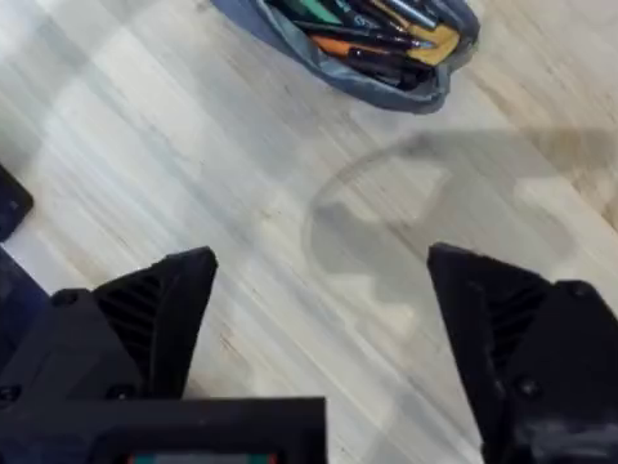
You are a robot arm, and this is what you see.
How far does the point at 128,70 lie from the point of view of this shot in cm? Answer in a sentence. The point at 128,70 appears at a camera distance of 44.3 cm.
Taking 20 cm as the threshold, is the point at 220,262 beyond it from the camera? Yes
Along the viewing direction, how far away is the point at 394,373 in cm? Answer in a sentence. The camera is separated from the point at 394,373 by 45.4 cm.
Is it the case that the point at 229,370 is closer to the camera than the point at 482,236? No
